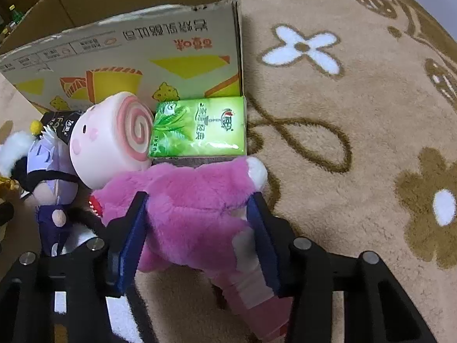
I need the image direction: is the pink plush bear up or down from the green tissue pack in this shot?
down
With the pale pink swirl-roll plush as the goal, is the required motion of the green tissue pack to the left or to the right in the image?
left
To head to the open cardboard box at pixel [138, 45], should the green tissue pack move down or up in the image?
up
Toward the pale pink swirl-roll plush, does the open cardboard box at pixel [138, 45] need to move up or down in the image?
down
